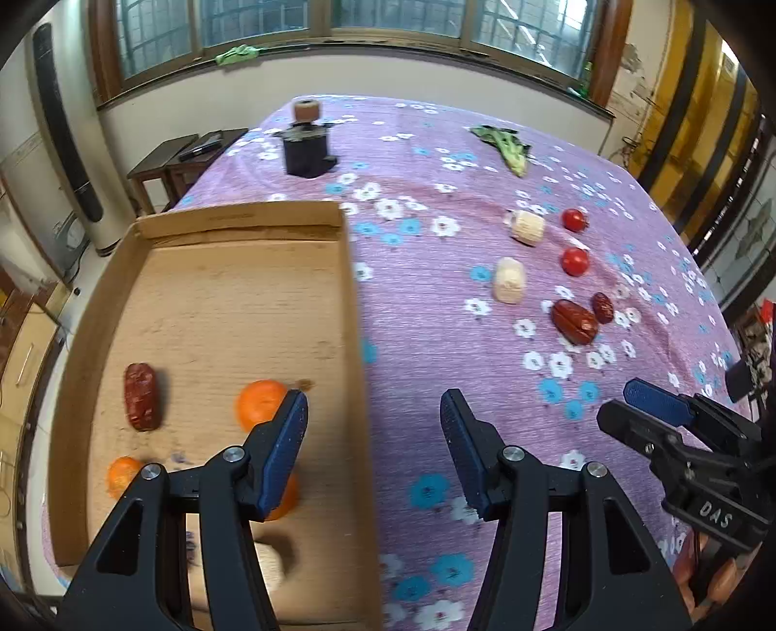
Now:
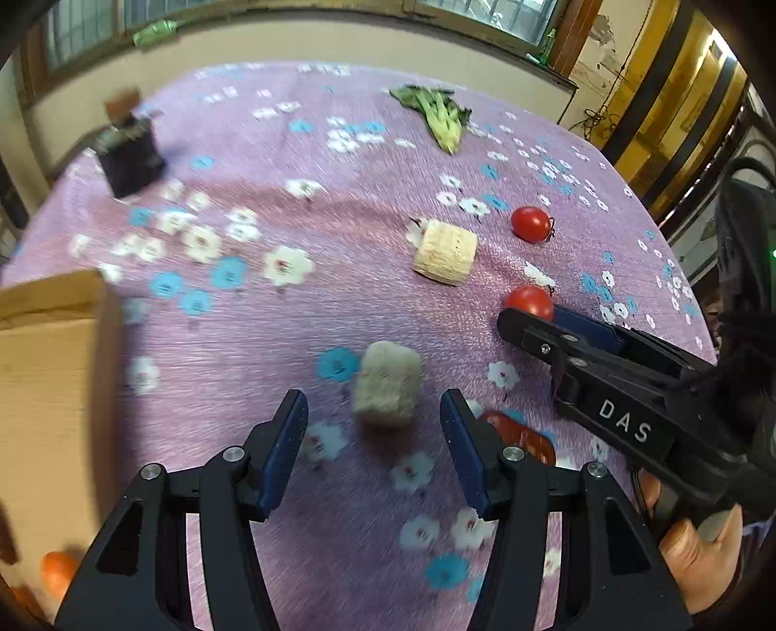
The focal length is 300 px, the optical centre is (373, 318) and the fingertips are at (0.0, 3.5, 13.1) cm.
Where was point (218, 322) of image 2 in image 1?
[409, 249]
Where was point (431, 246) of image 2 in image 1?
[522, 221]
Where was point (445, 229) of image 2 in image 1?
[528, 214]
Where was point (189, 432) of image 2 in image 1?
[401, 299]
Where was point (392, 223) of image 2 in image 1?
[496, 212]
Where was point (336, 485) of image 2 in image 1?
[488, 328]
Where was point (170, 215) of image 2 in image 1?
[361, 190]
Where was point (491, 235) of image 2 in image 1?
[550, 225]
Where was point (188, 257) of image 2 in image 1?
[379, 215]
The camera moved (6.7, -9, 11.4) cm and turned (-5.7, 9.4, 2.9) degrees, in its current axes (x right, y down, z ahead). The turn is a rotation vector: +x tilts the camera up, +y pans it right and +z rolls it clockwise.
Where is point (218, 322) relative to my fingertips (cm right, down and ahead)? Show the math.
In image 1: (409, 249)
Lens distortion: too large to triangulate
Depth by eye ≈ 14.1 cm
Right of the camera ≈ -8.0 cm
Down from the camera ≈ 0.2 cm
Offset = (right, down, depth) − fingertips = (-8.0, 0.2, 14.1) − (0.0, 3.5, 13.1) = (-8.0, -3.3, 1.0) cm
Between the fingers? no
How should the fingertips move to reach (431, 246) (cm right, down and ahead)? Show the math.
In image 1: (522, 221)
Lens distortion: too large to triangulate
Depth by eye ≈ 15.5 cm
Right of the camera ≈ 3.1 cm
Down from the camera ≈ -3.9 cm
Offset = (right, down, depth) − fingertips = (3.1, -3.9, 15.5) − (0.0, 3.5, 13.1) = (3.1, -7.4, 2.4) cm
Between the fingers? no
